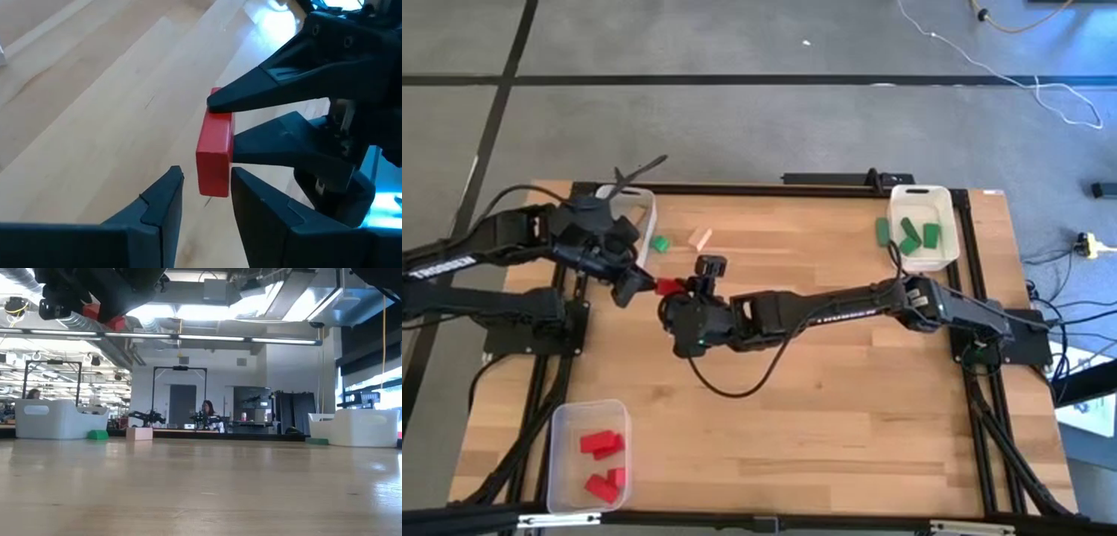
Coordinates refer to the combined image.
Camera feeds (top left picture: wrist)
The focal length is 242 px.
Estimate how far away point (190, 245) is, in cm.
34.9
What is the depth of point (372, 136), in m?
0.145
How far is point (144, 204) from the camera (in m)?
0.069
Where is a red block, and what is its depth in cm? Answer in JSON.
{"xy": [214, 153], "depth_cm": 11.0}
